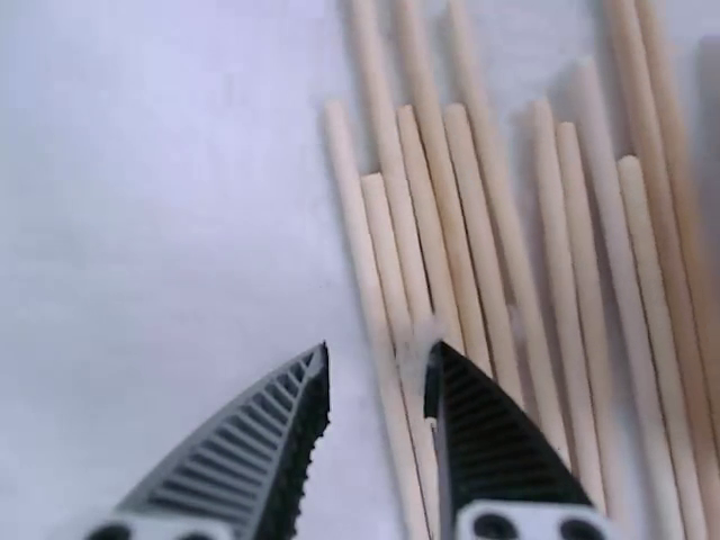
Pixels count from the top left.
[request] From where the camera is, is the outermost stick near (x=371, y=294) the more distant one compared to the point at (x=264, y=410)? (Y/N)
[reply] Y
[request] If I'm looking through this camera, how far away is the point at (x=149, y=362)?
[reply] Approximately 5.5 inches
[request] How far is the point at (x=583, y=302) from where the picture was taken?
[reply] Approximately 5.1 inches
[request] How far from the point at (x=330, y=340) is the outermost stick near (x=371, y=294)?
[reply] Approximately 0.7 inches
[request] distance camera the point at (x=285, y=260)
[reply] Approximately 5.2 inches
